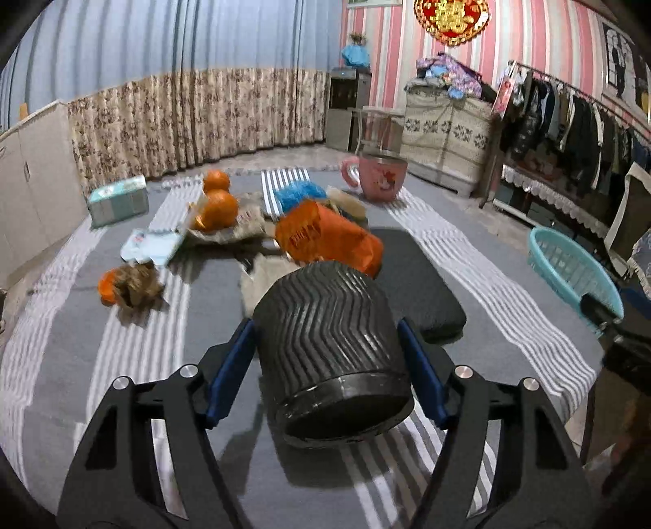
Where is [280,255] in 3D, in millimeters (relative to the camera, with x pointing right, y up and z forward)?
(-46, 3, 257)

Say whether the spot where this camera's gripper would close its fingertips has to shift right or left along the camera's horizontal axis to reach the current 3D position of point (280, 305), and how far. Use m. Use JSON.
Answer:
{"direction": "left", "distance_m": 0.020}

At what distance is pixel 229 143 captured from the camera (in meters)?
2.243

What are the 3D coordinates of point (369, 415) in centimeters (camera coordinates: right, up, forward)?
(1.7, -5.9, 8.1)

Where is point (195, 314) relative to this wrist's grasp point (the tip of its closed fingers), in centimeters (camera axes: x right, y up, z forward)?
(-10.7, -1.1, 5.6)

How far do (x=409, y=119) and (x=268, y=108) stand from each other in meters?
1.463

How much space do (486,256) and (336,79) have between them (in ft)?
9.667

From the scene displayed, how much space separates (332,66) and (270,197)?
3.056 metres

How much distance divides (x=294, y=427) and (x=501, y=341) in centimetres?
19.5

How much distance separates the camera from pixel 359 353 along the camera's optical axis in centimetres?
8.6

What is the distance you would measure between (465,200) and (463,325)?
6.819 feet

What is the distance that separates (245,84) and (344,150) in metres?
1.365

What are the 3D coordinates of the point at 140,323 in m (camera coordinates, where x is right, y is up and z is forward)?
(-0.158, -0.055, 0.168)

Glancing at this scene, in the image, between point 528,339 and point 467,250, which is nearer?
point 528,339

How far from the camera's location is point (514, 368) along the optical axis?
0.150 metres

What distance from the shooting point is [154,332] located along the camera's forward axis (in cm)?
16.4

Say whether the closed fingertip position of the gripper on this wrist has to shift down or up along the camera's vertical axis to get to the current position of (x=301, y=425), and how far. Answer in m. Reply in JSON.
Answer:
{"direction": "down", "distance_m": 0.026}

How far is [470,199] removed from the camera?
1896 mm

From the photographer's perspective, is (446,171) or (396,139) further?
(396,139)

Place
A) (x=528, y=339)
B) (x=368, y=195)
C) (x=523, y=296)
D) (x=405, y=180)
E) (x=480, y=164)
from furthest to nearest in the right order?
(x=480, y=164) → (x=405, y=180) → (x=368, y=195) → (x=523, y=296) → (x=528, y=339)

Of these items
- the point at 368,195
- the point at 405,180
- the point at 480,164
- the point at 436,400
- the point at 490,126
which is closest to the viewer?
the point at 436,400

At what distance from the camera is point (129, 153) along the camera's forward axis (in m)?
1.504

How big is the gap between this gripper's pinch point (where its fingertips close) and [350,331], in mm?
39

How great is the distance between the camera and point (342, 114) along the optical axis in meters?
2.547

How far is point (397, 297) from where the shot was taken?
7.88 inches

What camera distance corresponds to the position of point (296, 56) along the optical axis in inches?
82.22

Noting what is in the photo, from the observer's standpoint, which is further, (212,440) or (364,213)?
(364,213)
